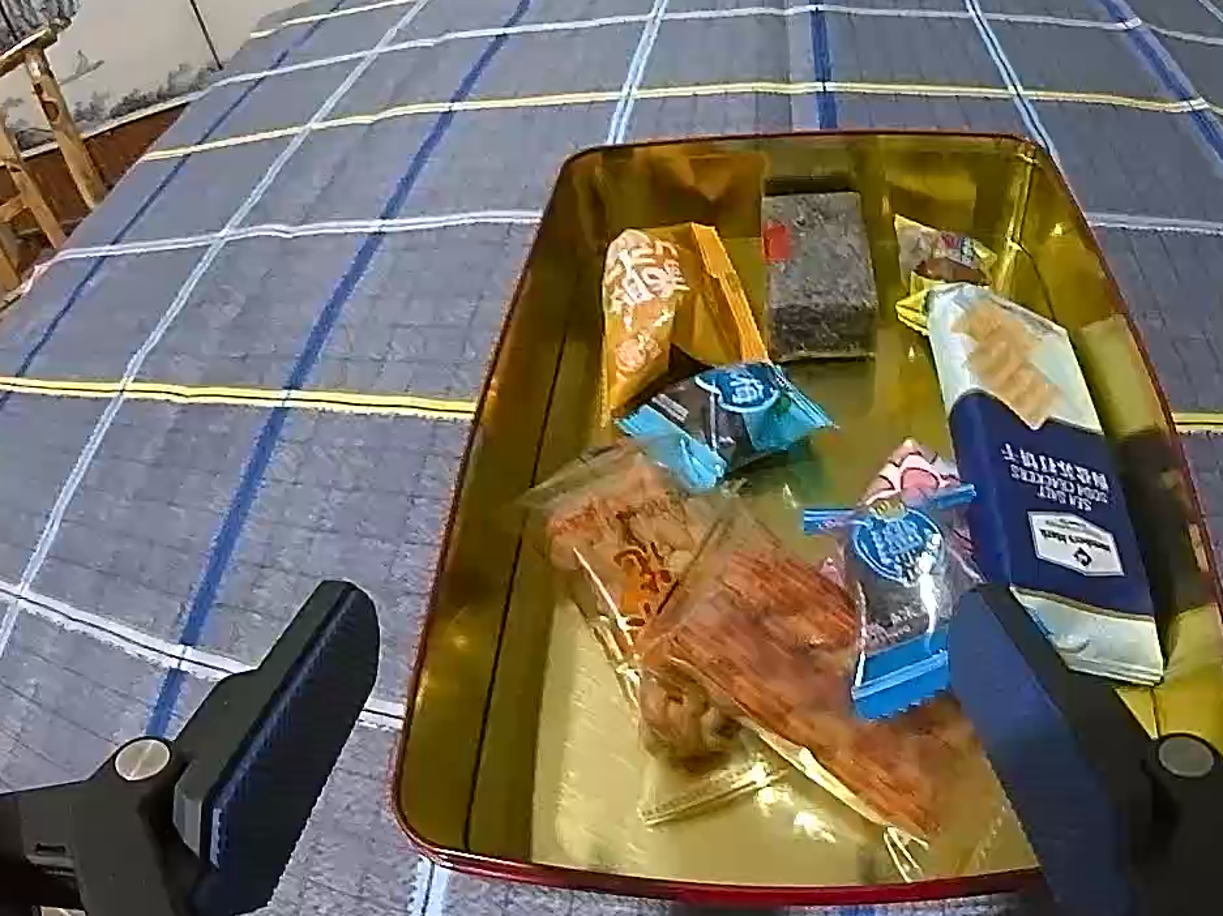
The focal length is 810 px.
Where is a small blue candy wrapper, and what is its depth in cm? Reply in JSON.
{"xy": [708, 424], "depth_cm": 22.4}
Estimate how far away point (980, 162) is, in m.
0.267
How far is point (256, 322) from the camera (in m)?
0.324
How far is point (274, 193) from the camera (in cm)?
40.2
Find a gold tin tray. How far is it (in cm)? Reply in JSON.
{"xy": [520, 773], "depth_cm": 18.4}
